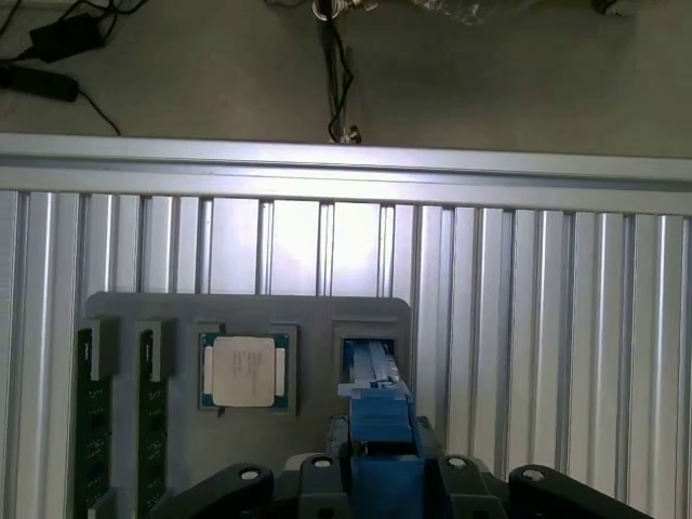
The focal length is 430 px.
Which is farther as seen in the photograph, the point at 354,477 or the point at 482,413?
the point at 482,413

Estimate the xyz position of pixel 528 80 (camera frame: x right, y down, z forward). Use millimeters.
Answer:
(491, -494, 1133)

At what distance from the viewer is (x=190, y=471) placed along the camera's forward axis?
0.266m

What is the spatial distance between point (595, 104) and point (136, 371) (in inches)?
50.82

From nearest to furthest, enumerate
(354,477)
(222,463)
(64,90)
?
(354,477) < (222,463) < (64,90)

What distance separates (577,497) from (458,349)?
0.180 meters

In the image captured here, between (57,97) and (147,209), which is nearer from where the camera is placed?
(147,209)

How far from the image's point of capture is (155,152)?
10.81 inches

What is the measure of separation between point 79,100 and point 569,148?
4.286ft

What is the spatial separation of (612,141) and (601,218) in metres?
1.056

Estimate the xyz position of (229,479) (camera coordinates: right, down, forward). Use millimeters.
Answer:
(-27, 51, 100)

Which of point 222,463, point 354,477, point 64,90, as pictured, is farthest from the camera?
point 64,90

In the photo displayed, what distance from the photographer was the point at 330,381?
26.8 centimetres

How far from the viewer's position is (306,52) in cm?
113.1

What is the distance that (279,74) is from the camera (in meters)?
1.128

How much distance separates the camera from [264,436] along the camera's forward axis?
0.267 metres

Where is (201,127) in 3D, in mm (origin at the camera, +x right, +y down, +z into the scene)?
(-378, -362, 1116)

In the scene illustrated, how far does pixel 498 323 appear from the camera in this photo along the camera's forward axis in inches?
10.87

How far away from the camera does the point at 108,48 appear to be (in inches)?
43.99

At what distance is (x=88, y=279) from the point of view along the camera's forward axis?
0.898 ft

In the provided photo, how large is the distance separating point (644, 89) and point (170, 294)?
135.9cm

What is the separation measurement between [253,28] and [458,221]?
3.587 ft
